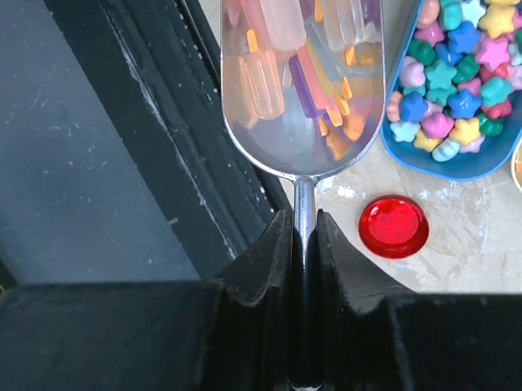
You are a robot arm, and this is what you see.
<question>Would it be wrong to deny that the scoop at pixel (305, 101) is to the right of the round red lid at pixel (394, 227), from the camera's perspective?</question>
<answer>no</answer>
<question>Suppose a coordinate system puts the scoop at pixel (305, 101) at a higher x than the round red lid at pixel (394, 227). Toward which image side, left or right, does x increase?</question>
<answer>left</answer>
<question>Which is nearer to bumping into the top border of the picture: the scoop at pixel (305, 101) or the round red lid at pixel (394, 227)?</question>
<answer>the scoop</answer>
